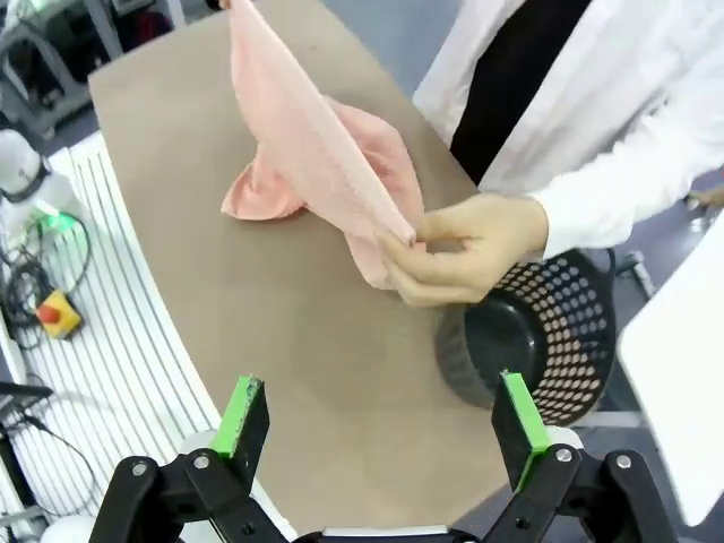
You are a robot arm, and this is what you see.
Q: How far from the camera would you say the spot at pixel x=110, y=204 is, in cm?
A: ~80.4 centimetres
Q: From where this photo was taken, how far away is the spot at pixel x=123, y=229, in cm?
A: ~79.2 centimetres
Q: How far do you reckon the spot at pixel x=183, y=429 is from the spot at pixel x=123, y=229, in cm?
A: ~44.8 centimetres
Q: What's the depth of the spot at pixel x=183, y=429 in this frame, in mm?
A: ~697 millimetres
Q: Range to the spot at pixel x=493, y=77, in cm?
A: ~58.1 centimetres
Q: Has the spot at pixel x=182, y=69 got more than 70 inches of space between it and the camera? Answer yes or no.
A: no
